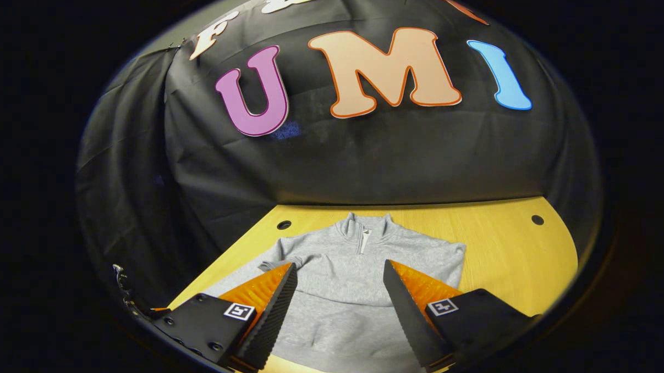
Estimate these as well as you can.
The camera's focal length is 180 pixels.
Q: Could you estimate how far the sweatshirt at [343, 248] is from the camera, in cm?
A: Approx. 43.8 cm
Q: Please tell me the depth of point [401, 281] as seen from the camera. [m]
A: Approx. 0.101 m
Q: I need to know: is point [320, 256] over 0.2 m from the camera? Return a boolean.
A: True
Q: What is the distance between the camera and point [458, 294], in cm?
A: Approx. 6.8 cm
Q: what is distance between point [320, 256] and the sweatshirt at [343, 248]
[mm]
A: Approx. 66 mm
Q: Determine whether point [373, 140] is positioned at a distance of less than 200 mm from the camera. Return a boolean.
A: False
